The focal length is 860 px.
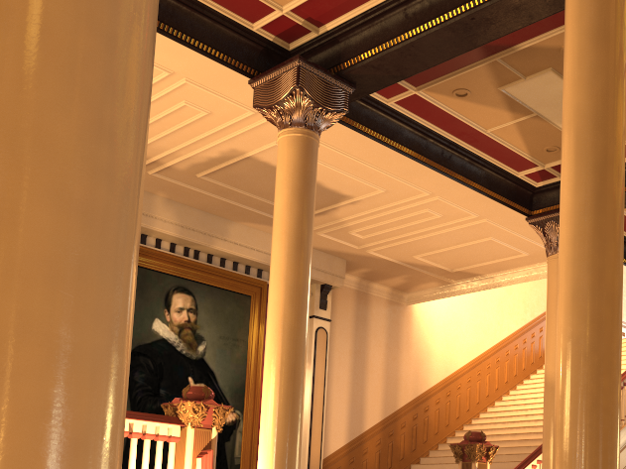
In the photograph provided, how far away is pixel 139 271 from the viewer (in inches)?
476

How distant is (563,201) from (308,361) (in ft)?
30.7

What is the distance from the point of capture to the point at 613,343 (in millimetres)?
4433

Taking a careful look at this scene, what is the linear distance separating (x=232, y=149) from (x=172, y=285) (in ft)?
8.81

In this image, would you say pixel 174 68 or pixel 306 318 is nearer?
pixel 306 318

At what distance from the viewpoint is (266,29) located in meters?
7.93

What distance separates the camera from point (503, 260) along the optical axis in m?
13.7

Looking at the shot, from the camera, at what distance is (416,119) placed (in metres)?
9.18

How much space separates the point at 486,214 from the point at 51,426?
10.9 metres

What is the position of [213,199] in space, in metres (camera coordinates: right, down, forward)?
(-1.32, -0.43, 12.12)

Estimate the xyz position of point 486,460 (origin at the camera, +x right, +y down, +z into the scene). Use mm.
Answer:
(2233, 2829, 10583)

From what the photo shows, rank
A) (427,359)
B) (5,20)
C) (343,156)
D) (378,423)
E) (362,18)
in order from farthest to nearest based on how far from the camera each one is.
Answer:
(427,359)
(378,423)
(343,156)
(362,18)
(5,20)

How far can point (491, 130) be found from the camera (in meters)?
9.31

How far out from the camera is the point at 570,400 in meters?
4.37

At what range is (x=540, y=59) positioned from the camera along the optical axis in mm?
8008

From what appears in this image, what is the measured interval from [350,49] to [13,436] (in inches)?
263

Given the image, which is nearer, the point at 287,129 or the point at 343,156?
the point at 287,129

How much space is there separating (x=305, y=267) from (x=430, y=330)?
936 cm

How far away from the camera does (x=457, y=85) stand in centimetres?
854

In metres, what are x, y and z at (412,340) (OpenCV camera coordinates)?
(1.85, 1.93, 15.97)

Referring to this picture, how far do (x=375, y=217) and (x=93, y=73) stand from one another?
1068cm

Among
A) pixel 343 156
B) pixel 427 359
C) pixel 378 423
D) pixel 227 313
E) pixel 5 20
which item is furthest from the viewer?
pixel 427 359

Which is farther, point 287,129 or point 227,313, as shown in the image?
point 227,313
